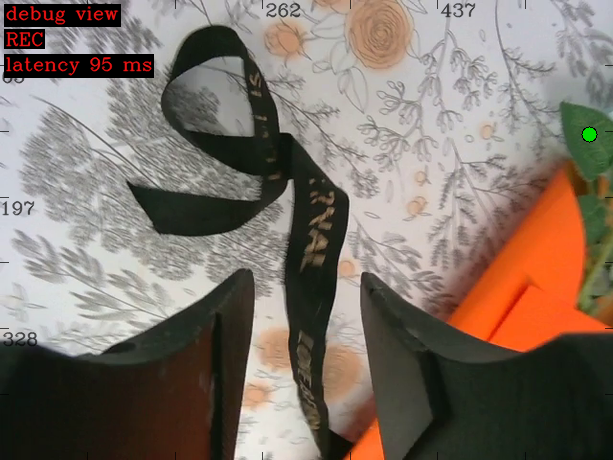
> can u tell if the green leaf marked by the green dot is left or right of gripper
right
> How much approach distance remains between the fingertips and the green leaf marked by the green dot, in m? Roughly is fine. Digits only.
0.11
